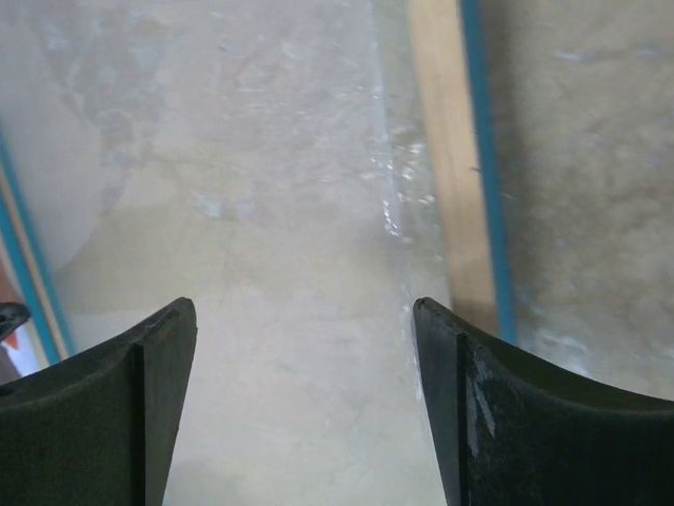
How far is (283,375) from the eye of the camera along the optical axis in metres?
0.227

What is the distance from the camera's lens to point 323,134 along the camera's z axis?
177mm

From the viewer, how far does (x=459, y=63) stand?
0.423ft

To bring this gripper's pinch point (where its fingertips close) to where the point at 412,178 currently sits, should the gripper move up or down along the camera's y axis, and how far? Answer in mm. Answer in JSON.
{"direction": "up", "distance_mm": 44}

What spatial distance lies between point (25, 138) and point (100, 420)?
281 millimetres

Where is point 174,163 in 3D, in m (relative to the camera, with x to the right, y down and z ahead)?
(-0.081, -0.044, 0.222)

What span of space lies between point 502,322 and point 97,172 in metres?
0.229

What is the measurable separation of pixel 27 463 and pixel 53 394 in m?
0.013

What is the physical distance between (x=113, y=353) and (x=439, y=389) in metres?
0.081

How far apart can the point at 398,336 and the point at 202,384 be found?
137 millimetres

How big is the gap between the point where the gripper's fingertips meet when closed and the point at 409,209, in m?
0.054

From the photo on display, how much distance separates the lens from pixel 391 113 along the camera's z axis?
0.161 m

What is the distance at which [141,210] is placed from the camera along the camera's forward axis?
0.246 metres

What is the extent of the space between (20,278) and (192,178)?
0.210 metres

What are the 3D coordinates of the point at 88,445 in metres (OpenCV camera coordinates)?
(-0.042, 0.032, 0.073)

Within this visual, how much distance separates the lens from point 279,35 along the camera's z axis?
174 mm

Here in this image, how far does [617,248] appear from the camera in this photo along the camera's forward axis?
0.139 m

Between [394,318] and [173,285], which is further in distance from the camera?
[173,285]

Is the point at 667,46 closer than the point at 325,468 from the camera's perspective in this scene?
Yes

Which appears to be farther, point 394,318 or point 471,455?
point 394,318

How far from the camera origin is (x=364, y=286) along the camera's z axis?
0.615 ft

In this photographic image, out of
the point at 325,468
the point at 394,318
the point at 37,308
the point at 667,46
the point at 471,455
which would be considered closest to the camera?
the point at 471,455

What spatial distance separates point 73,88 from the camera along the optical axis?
245 millimetres

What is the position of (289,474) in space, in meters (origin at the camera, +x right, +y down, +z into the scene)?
(-0.027, 0.122, 0.248)

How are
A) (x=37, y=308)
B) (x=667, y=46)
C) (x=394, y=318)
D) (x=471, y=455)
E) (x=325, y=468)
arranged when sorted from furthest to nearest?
(x=37, y=308)
(x=325, y=468)
(x=394, y=318)
(x=667, y=46)
(x=471, y=455)

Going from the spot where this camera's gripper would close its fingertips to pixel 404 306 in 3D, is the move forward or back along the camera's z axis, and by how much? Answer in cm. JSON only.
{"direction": "forward", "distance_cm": 3.2}

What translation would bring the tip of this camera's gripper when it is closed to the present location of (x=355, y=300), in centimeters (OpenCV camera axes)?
(1.8, 0.2, 4.3)
